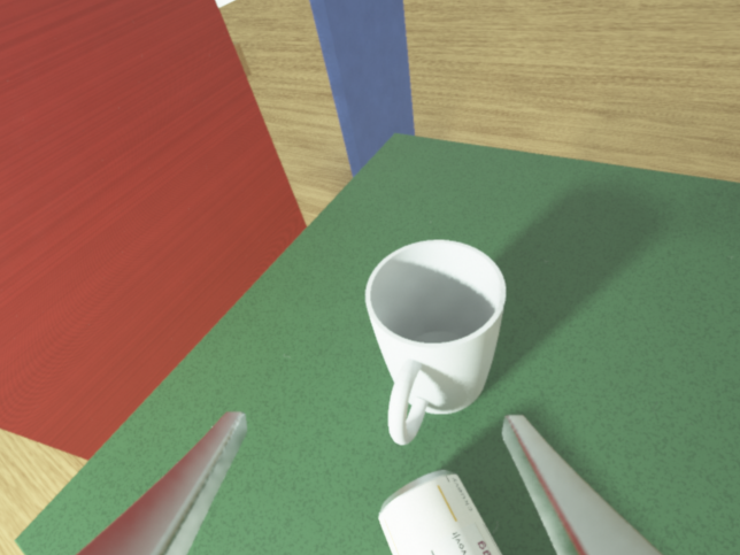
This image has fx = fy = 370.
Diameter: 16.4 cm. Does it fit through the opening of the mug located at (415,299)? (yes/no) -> No
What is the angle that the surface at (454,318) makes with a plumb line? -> 4 degrees
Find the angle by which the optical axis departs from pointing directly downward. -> 43 degrees
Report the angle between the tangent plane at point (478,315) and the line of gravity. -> 2 degrees
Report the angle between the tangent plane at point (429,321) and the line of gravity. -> 4 degrees
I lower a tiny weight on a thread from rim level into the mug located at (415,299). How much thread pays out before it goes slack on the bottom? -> 10.1 cm
